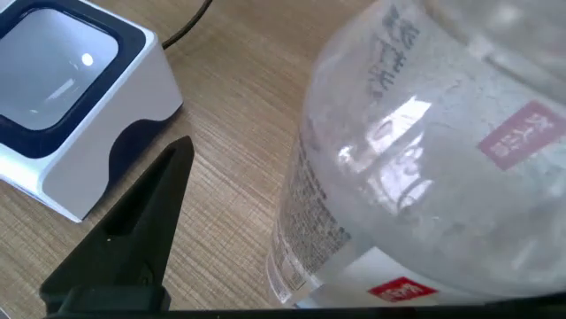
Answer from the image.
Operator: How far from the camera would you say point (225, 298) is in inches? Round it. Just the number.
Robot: 7
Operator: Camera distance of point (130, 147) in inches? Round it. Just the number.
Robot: 7
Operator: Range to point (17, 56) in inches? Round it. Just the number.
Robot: 6
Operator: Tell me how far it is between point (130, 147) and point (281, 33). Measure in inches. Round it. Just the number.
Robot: 7
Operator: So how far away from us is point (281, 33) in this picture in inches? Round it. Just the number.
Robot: 11
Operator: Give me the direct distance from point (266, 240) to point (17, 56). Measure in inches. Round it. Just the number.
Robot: 7
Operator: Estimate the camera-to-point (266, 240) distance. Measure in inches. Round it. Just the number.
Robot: 7
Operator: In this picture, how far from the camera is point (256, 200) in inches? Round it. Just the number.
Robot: 8
